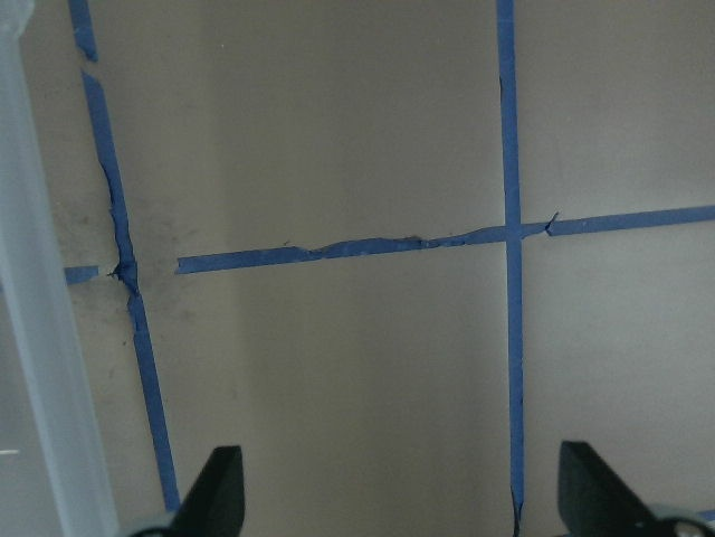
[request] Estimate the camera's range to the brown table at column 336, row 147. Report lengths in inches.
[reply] 12in
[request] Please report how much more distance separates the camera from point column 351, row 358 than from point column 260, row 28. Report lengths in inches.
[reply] 2in
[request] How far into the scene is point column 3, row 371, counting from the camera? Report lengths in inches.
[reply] 12in
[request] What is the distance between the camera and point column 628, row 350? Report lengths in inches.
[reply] 14in
